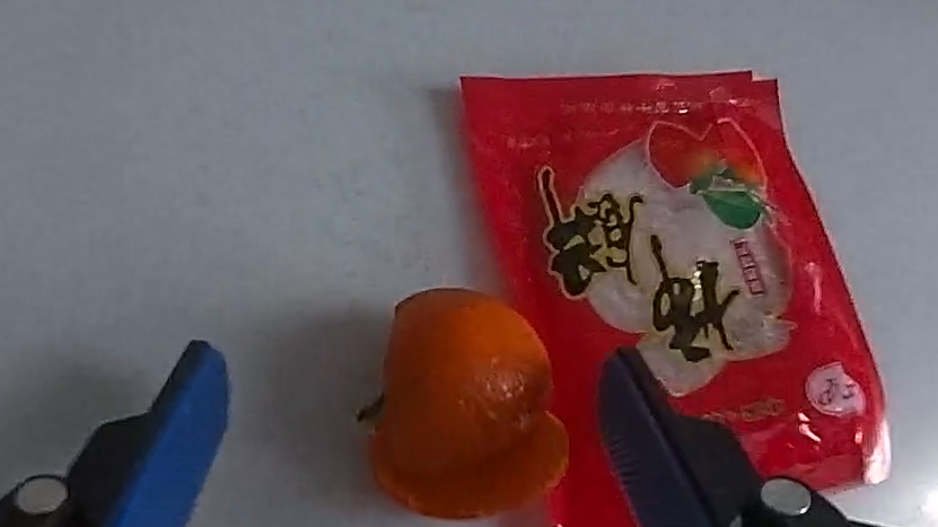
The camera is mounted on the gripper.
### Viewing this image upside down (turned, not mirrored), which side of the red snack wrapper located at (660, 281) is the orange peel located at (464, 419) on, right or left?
Right.

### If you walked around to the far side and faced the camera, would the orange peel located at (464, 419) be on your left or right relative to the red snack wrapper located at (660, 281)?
Right.

